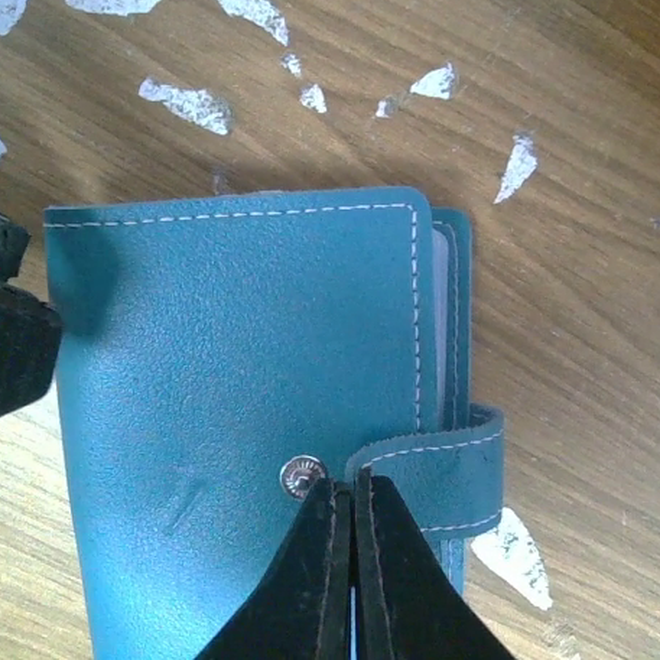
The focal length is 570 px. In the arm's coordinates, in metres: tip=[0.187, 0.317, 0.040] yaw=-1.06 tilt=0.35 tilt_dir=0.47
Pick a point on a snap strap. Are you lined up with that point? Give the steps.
Snap strap: pixel (445, 472)
Spot straight below the gripper: (350, 448)
Error right in the picture ≈ 0.017 m
Error up in the picture ≈ 0.003 m
Picture right, in the arm's axes = (cos(yaw), sin(yaw)) = (cos(-1.06), sin(-1.06)) = (0.489, -0.872)
Picture up, in the arm's axes = (-sin(yaw), cos(yaw)) = (0.872, 0.489)
Move = error right × picture right + error up × picture up = 0.017 × (0.489, -0.872) + 0.003 × (0.872, 0.489) = (0.011, -0.013) m
Goal = tip + move = (0.187, 0.317) + (0.011, -0.013) = (0.198, 0.304) m
Distance to move = √(0.011² + (-0.013)²) = 0.017 m
Lined up (within 0.02 m)? 0.017 < 0.02, so yes
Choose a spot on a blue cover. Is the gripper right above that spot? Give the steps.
Blue cover: pixel (250, 334)
Spot straight below the gripper: (350, 448)
Error right in the picture ≈ -0.018 m
Error up in the picture ≈ 0.029 m
Picture right, in the arm's axes = (cos(yaw), sin(yaw)) = (cos(-1.06), sin(-1.06)) = (0.489, -0.872)
Picture up, in the arm's axes = (-sin(yaw), cos(yaw)) = (0.872, 0.489)
Move = error right × picture right + error up × picture up = -0.018 × (0.489, -0.872) + 0.029 × (0.872, 0.489) = (0.016, 0.030) m
Goal = tip + move = (0.187, 0.317) + (0.016, 0.030) = (0.203, 0.347) m
Distance to move = √(0.016² + 0.030²) = 0.034 m
Lined up (within 0.02 m)? 0.034 ≥ 0.02, so no
